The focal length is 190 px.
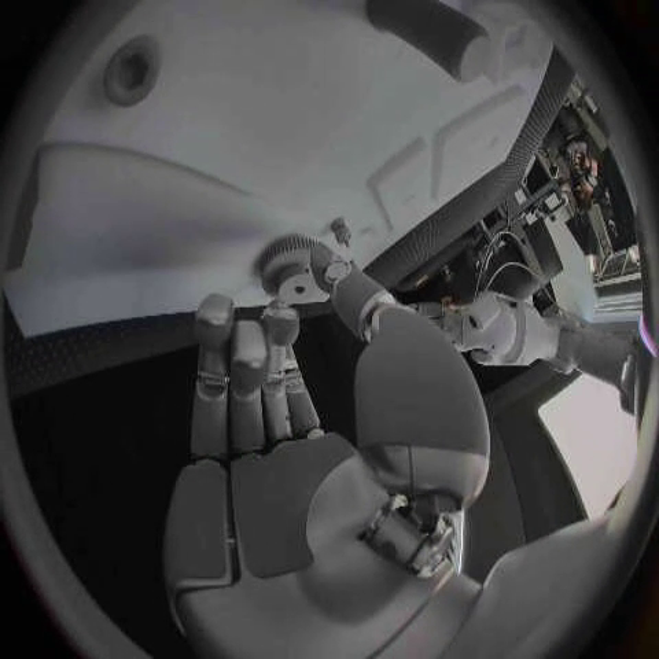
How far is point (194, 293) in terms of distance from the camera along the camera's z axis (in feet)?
0.399

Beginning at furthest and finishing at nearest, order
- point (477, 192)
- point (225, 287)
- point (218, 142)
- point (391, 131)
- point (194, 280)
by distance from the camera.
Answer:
point (477, 192), point (225, 287), point (194, 280), point (391, 131), point (218, 142)

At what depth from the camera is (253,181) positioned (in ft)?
0.225

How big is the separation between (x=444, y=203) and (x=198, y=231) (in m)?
0.302

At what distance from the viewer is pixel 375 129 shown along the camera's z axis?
3.19 inches

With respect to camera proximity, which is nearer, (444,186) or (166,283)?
(166,283)

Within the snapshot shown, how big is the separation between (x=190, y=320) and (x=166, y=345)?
0.146 ft

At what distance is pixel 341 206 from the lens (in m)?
0.134

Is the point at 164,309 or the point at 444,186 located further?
the point at 444,186

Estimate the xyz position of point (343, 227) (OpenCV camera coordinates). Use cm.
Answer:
(1.6, -6.8, 14.6)

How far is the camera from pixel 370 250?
24.6 centimetres

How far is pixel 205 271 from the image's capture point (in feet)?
0.366

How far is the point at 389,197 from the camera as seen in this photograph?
141mm

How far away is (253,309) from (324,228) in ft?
0.388

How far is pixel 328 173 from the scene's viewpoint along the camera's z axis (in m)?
0.099

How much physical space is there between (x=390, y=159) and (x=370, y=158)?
21mm

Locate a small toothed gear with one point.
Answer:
[295, 260]

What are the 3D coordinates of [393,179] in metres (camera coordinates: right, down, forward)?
(0.054, -0.093, 0.121)
